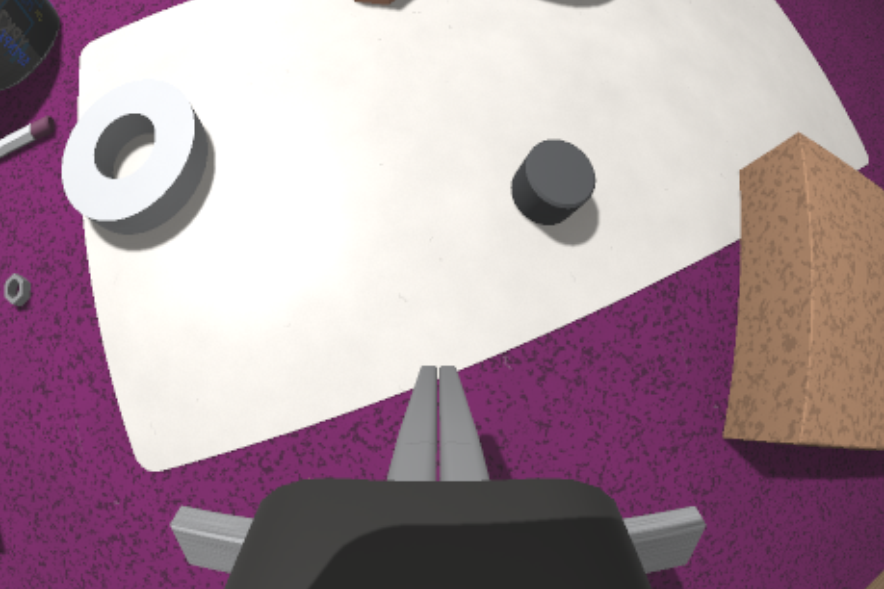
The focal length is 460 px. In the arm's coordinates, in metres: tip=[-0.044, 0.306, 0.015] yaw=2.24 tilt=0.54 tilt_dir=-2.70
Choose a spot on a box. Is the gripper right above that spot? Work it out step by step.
Box: at (836, 310)
Spot straight below the gripper: (420, 372)
Error right in the picture ≈ 0.181 m
Error up in the picture ≈ 0.015 m
Picture right, in the arm's axes = (cos(yaw), sin(yaw)) = (cos(2.24), sin(2.24)) = (-0.620, 0.784)
Picture up, in the arm's axes = (-sin(yaw), cos(yaw)) = (-0.784, -0.620)
Move = error right × picture right + error up × picture up = 0.181 × (-0.620, 0.784) + 0.015 × (-0.784, -0.620) = (-0.124, 0.133) m
New position = tip + move = (-0.044, 0.306) + (-0.124, 0.133) = (-0.168, 0.439) m
Length of the move = √((-0.124)² + 0.133²) = 0.182 m
Lined up (within 0.02 m)? 0.182 ≥ 0.02, so no
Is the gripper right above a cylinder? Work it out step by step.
Cylinder: at (553, 181)
Spot straight below the gripper: (420, 372)
Error right in the picture ≈ 0.051 m
Error up in the picture ≈ 0.074 m
Picture right, in the arm's axes = (cos(yaw), sin(yaw)) = (cos(2.24), sin(2.24)) = (-0.620, 0.784)
Picture up, in the arm's axes = (-sin(yaw), cos(yaw)) = (-0.784, -0.620)
Move = error right × picture right + error up × picture up = 0.051 × (-0.620, 0.784) + 0.074 × (-0.784, -0.620) = (-0.090, -0.006) m
New position = tip + move = (-0.044, 0.306) + (-0.090, -0.006) = (-0.134, 0.300) m
Length of the move = √((-0.090)² + (-0.006)²) = 0.090 m
Lined up (within 0.02 m)? 0.090 ≥ 0.02, so no
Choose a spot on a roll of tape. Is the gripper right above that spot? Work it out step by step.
Roll of tape: at (156, 178)
Spot straight below the gripper: (420, 372)
Error right in the picture ≈ -0.110 m
Error up in the picture ≈ 0.072 m
Picture right, in the arm's axes = (cos(yaw), sin(yaw)) = (cos(2.24), sin(2.24)) = (-0.620, 0.784)
Picture up, in the arm's axes = (-sin(yaw), cos(yaw)) = (-0.784, -0.620)
Move = error right × picture right + error up × picture up = -0.110 × (-0.620, 0.784) + 0.072 × (-0.784, -0.620) = (0.012, -0.131) m
New position = tip + move = (-0.044, 0.306) + (0.012, -0.131) = (-0.032, 0.175) m
Length of the move = √(0.012² + (-0.131)²) = 0.132 m
Lined up (within 0.02 m)? 0.132 ≥ 0.02, so no
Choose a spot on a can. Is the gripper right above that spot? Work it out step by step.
Can: at (0, 6)
Spot straight below the gripper: (420, 372)
Error right in the picture ≈ -0.226 m
Error up in the picture ≈ 0.159 m
Picture right, in the arm's axes = (cos(yaw), sin(yaw)) = (cos(2.24), sin(2.24)) = (-0.620, 0.784)
Picture up, in the arm's axes = (-sin(yaw), cos(yaw)) = (-0.784, -0.620)
Move = error right × picture right + error up × picture up = -0.226 × (-0.620, 0.784) + 0.159 × (-0.784, -0.620) = (0.015, -0.276) m
New position = tip + move = (-0.044, 0.306) + (0.015, -0.276) = (-0.029, 0.030) m
Length of the move = √(0.015² + (-0.276)²) = 0.276 m
Lined up (within 0.02 m)? 0.276 ≥ 0.02, so no
